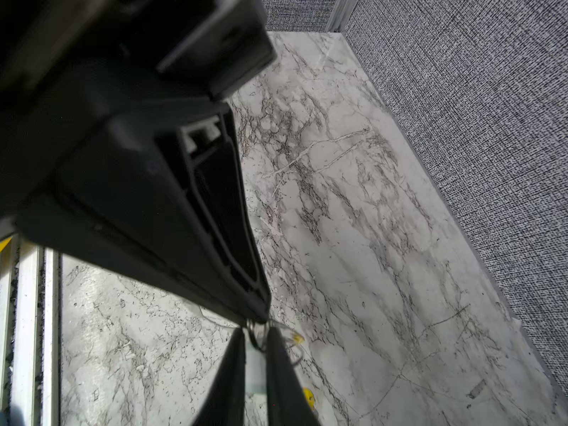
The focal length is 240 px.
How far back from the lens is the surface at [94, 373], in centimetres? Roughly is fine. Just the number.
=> 27
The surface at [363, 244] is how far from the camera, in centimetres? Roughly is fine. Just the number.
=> 46
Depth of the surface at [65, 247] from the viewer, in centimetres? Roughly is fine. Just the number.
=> 6
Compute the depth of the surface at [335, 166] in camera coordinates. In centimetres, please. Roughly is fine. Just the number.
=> 51
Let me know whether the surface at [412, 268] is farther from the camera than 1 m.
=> No
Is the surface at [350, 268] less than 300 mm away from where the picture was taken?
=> No
